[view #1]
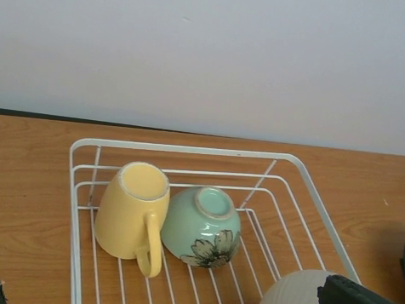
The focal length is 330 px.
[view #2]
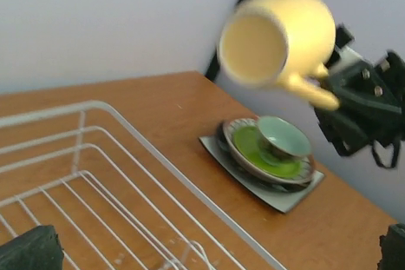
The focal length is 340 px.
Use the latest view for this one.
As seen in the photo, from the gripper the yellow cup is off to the right.
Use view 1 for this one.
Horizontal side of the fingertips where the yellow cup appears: left
